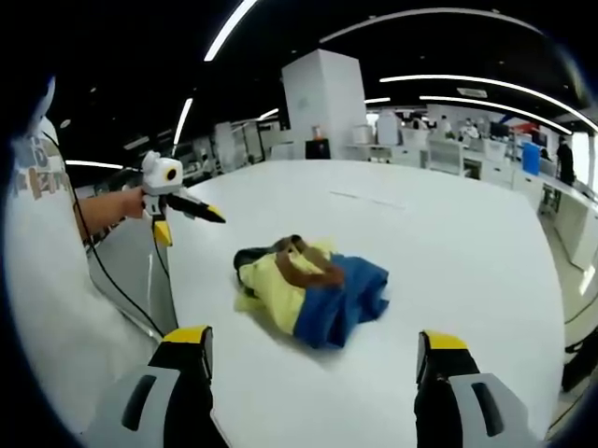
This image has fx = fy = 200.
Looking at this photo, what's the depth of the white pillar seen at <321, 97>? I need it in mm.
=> Depth: 2674 millimetres.
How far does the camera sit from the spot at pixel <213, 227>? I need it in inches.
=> About 23.1 inches.
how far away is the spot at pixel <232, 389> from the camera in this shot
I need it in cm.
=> It's roughly 15.9 centimetres from the lens.
